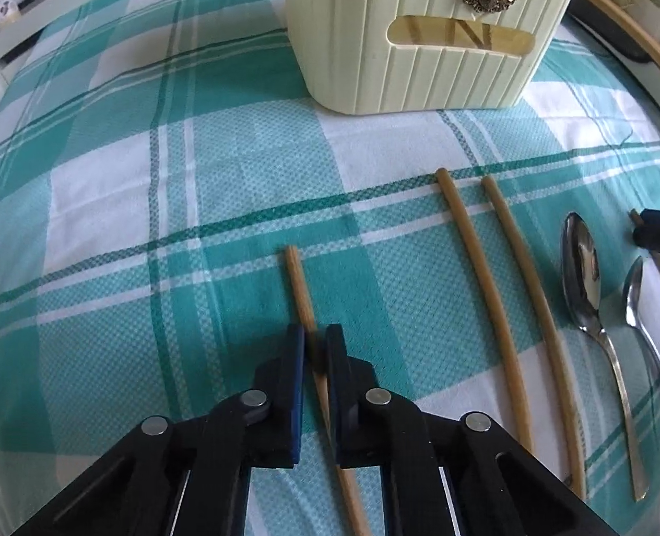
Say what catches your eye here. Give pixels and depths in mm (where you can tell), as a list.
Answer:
- woven teal-and-white checked cloth (104, 219): 142 mm
- small spoon (637, 293)
- cream utensil holder (366, 37): 121 mm
- large polished steel spoon (585, 283): 122 mm

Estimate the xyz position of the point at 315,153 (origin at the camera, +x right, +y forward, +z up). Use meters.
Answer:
(-0.007, 0.159, 0.059)

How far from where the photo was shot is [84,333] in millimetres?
120

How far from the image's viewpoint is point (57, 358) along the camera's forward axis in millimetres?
114

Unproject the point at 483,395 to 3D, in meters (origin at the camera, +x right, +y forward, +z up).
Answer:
(0.067, 0.121, -0.056)

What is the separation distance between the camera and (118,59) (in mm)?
198

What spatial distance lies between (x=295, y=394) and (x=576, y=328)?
148 mm

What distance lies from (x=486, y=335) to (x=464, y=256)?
3.8cm

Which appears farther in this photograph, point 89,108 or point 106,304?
point 89,108

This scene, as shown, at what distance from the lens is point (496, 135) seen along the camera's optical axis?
0.572 feet

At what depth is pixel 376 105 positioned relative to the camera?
0.165 meters

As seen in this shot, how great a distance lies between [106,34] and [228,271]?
0.342 metres

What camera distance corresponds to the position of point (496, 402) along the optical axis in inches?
4.71

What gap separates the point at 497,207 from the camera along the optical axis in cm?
15.1

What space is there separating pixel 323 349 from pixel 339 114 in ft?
0.426

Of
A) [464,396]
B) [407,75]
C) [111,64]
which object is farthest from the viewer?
[111,64]

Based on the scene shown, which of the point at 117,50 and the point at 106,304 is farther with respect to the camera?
the point at 117,50

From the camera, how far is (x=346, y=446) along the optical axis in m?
0.071
